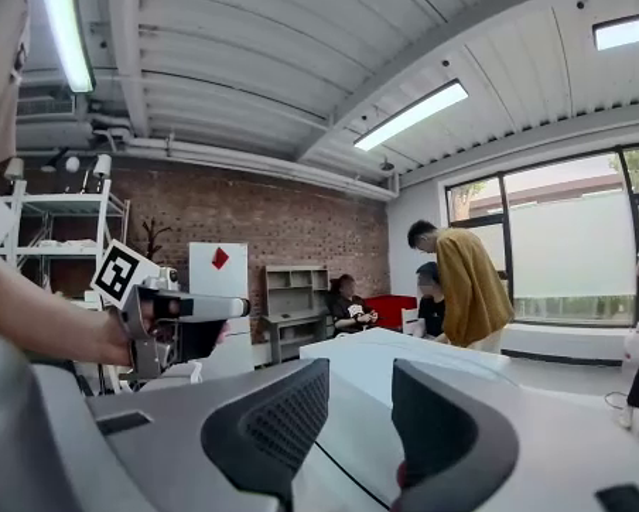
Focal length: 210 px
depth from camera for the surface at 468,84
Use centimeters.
135.8cm.
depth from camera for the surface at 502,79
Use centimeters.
115.7cm.
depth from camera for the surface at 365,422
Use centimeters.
35.2cm.
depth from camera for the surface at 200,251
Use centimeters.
192.6cm.
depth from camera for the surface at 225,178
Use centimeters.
265.8cm.
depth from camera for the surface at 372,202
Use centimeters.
386.0cm.
